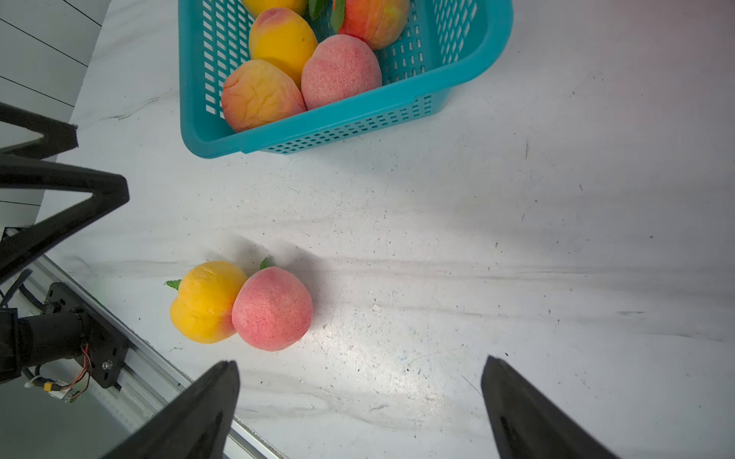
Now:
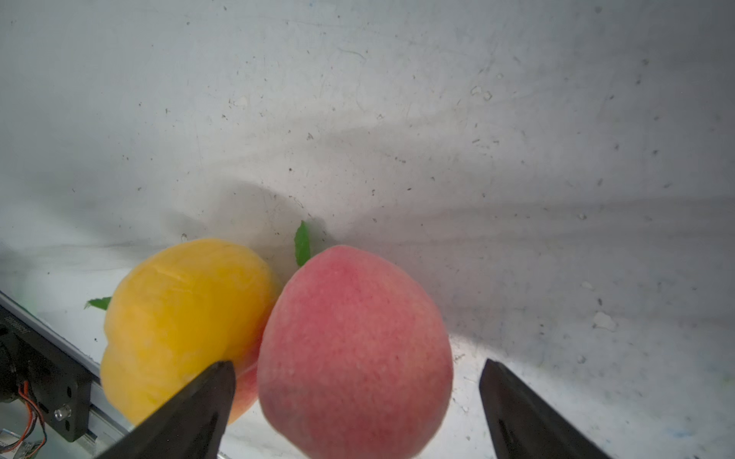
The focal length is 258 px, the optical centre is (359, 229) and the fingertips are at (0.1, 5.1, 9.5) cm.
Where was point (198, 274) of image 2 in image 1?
[219, 272]
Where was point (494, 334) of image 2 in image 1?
[338, 314]
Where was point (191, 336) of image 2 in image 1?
[213, 293]
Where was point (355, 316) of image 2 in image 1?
[271, 288]
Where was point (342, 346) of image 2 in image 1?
[265, 297]
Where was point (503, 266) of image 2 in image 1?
[342, 283]
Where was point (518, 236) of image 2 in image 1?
[348, 270]
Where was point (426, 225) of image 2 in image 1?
[315, 263]
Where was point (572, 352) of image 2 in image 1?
[366, 322]
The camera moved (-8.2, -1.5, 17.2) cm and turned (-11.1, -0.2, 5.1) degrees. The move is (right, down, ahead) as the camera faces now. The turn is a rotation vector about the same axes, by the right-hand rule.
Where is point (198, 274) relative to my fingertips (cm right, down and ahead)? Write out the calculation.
In image 1: (219, 272)
Lens distortion: small, but non-square pixels can throw off triangulation
Estimated depth ≈ 10.5 cm
Right of the camera = (x − centre x) × depth / focal length = (198 − 359) × 10.5 / 258 = -6.6 cm
Down from the camera = (y − centre y) × depth / focal length = (274 − 229) × 10.5 / 258 = 1.8 cm
Offset = (right, down, depth) − fingertips = (-6.6, 1.8, 10.5) − (0.1, 5.1, 9.5) = (-6.7, -3.3, 1.0) cm
If I closed now, would that point be between the fingertips? no
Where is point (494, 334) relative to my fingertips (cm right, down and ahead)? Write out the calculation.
In image 1: (338, 314)
Lens distortion: small
Without the rotation = (338, 314) rotated by (11.1, 0.2, -5.1) degrees = (345, 263)
Shift in x = 345 − 494 = -149 px
Pixels from centre = 345 − 359 = -14 px
Depth = (focal length × move right − pixels from centre × move ahead) / shift = (258 × (-8.2) − (-14) × 17.2) / (-149) = (-2115.6 − (-240.8)) / (-149) = -1874.8 / (-149) = 12.6 cm
Right of the camera ≈ 6.6 cm
Down from the camera ≈ 4.8 cm
Offset = (right, down, depth) − fingertips = (6.6, 4.8, 12.6) − (0.1, 5.1, 9.5) = (6.5, -0.3, 3.1) cm
If I closed now, would that point be between the fingertips? no
